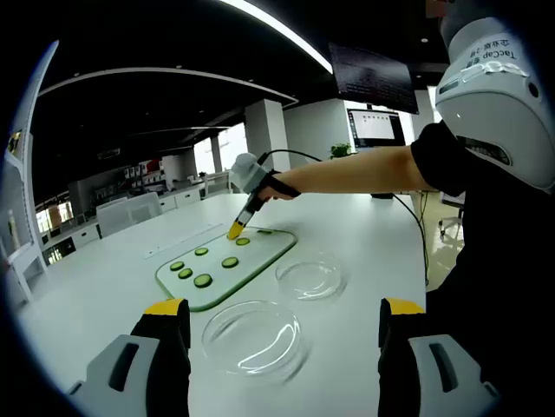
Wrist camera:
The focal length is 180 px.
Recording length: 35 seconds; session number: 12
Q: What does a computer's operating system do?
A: It manages the hardware and runs programs.
Q: Which is nearer to us in this shot, the point at (213, 148) or the point at (214, 284)? Answer in a sentence.
A: Measured from the camera, the closer of the point at (213, 148) and the point at (214, 284) is the point at (214, 284).
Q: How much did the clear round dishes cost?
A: The photo can't tell me that.
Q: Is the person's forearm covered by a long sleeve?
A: No, it's bare.
Q: Could you estimate how far the point at (378, 260) is from the camera? Answer in a sentence.
A: From the lens, the point at (378, 260) is about 27.8 centimetres away.
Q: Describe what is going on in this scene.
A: A person wearing a white headset and a dark top reaches over a white table with a handheld gripper toward green slices on a board. Two clear round dishes sit nearby on the table. Behind them is an office-like room with a dark ceiling, screens and windows.
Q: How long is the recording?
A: 35 seconds
Q: Distance of the point at (364, 252) from the lens? Answer in a sentence.
A: Seen from the camera, the point at (364, 252) lies at a depth of 31.1 centimetres.
